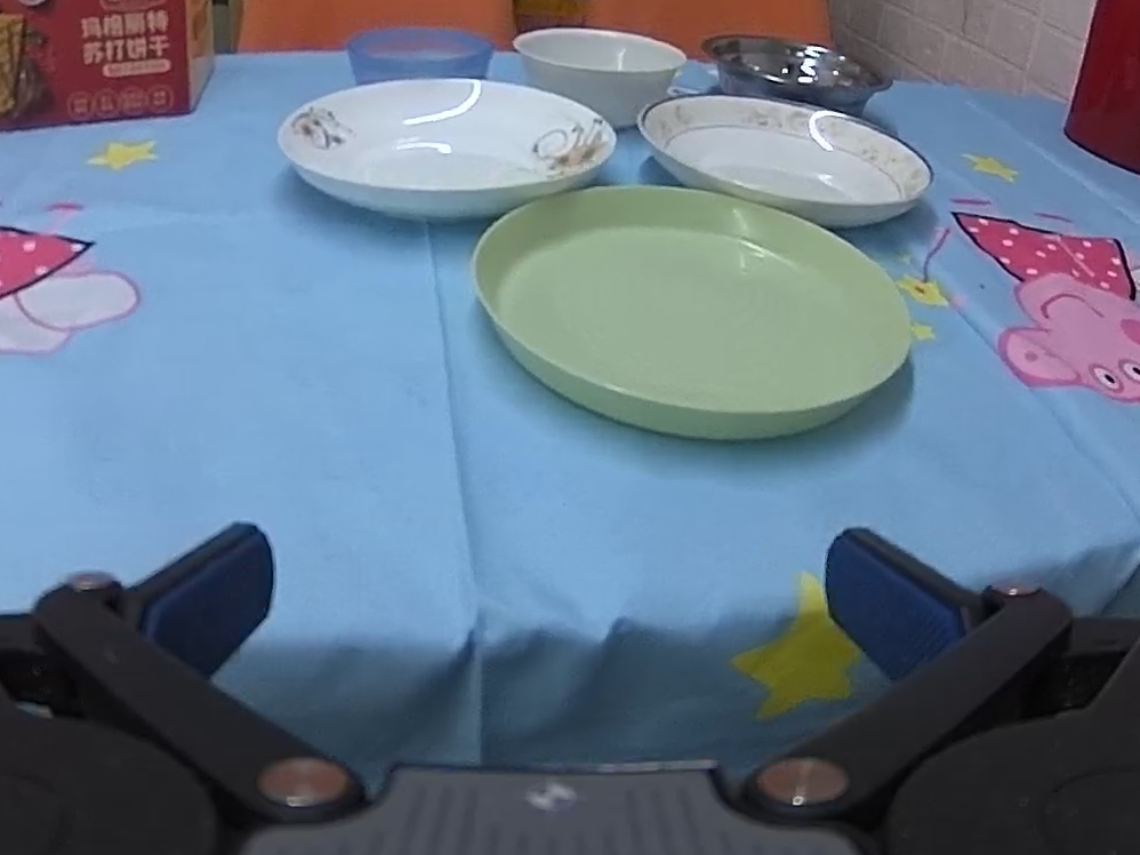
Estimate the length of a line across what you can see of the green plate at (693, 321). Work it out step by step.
Actual span ≈ 17.7 cm
Edge pixels: (472, 275), (909, 352)
Apparent span = sqrt((909 - 472)^2 + (352 - 275)^2) = 444 px
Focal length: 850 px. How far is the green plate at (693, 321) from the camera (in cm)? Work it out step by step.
Depth = focal length * actual span / apparent span = 850 * 17.7 / 444 = 33.9 cm
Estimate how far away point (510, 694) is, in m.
0.216
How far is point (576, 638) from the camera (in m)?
0.215
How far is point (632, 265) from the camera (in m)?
0.387
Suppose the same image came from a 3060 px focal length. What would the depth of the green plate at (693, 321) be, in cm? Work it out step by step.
Depth = focal length * actual span / apparent span = 3060 * 17.7 / 444 = 122.0 cm
